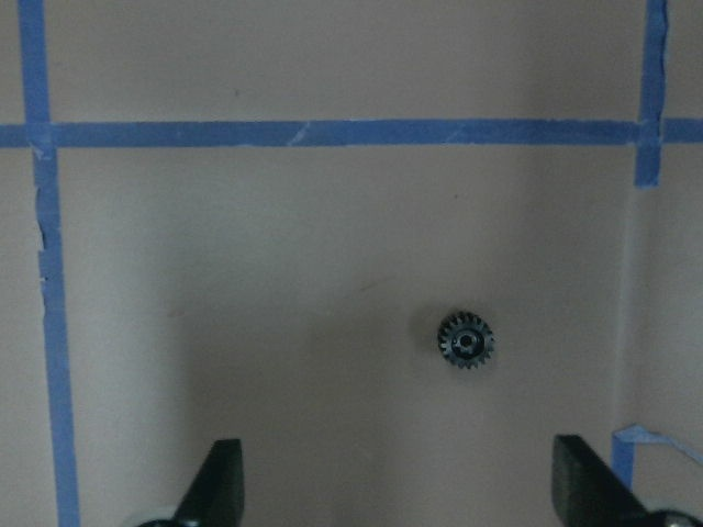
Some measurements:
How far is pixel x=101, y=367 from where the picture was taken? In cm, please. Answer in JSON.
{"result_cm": 21.5}

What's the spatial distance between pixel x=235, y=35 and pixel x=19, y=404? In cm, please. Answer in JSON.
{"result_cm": 17.9}

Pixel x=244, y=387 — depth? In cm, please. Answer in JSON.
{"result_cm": 21.6}

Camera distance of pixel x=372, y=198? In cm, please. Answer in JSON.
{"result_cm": 20.5}

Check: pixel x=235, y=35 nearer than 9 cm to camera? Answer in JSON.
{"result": false}

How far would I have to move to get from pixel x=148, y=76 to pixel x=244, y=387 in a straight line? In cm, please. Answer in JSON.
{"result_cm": 13.1}

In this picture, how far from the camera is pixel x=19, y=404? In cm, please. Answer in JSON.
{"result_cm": 21.7}

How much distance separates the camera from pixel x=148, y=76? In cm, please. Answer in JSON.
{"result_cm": 20.0}

